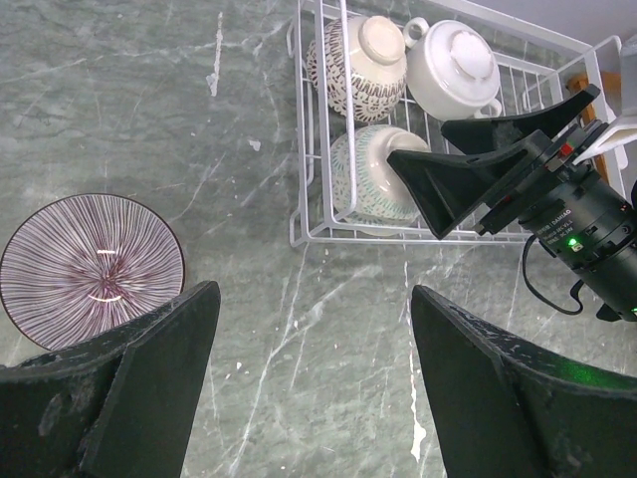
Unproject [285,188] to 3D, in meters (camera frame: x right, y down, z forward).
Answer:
(-0.034, -0.056, 0.415)

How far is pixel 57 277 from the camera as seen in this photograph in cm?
28.7

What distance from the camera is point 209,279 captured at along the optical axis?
365mm

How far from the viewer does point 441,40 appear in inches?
16.54

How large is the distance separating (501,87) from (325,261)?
0.410m

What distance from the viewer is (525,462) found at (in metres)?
0.074

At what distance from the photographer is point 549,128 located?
30.6 cm

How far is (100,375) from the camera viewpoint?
0.075 meters

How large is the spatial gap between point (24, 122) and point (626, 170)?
85.9 centimetres

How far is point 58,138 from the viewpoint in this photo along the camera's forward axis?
0.338 metres

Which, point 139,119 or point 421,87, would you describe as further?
point 421,87

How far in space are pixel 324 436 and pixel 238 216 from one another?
9.11 inches

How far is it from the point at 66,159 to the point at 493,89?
1.456ft

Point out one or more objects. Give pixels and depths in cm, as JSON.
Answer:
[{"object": "table", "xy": [318, 399], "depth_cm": 38.3}]

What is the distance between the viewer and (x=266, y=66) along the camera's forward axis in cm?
43.6

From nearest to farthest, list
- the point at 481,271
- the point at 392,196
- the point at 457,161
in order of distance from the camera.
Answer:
the point at 457,161
the point at 392,196
the point at 481,271

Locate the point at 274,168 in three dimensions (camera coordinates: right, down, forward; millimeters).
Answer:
(-46, -77, 414)

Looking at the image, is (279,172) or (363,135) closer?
(363,135)
